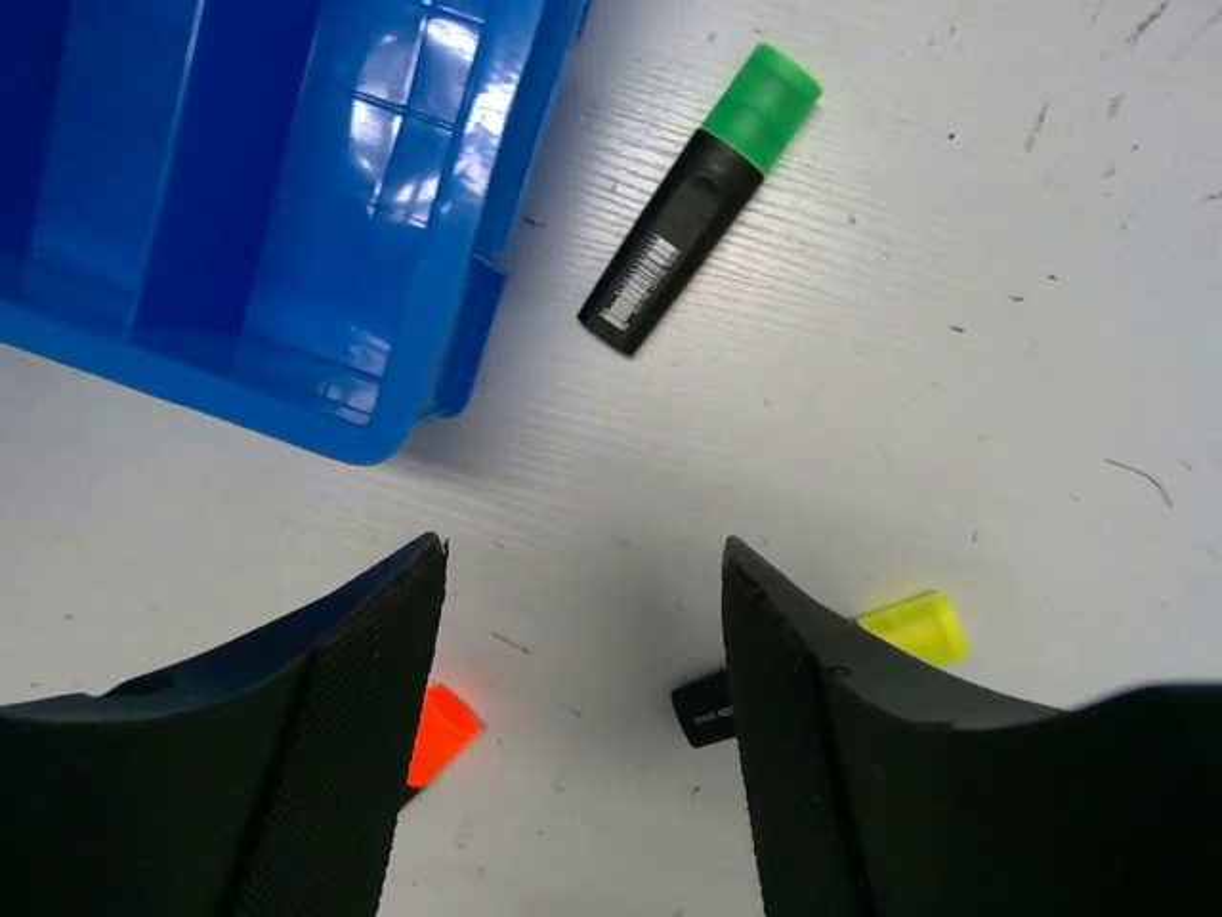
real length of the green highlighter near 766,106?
~10.5 cm
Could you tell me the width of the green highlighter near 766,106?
~2.5 cm
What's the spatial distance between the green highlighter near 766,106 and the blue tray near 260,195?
~16.9 cm
